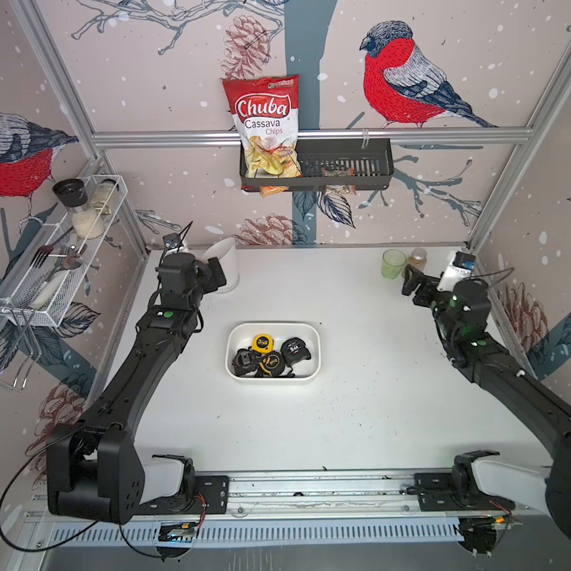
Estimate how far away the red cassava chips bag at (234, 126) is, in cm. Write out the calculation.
Physical size ≈ 24.5 cm
Edges: (222, 77), (247, 176)
Size in pixels = √((247 − 222)² + (176 − 77)²) = 102 px
Focal length ≈ 350 px
Depth = focal length × physical size ÷ size in pixels = 350 × 24.5 ÷ 102 = 84.1 cm
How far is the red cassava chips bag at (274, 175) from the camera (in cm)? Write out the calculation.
Physical size ≈ 13.9 cm
Edges: (247, 176), (300, 174)
Size in pixels = √((300 − 247)² + (176 − 174)²) = 53 px
Depth = focal length × physical size ÷ size in pixels = 350 × 13.9 ÷ 53 = 91.8 cm
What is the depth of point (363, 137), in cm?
92.6
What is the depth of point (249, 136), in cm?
85.4
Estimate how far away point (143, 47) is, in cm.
81.3
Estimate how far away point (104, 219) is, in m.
0.84
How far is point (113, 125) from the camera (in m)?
0.94
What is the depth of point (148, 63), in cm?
83.6
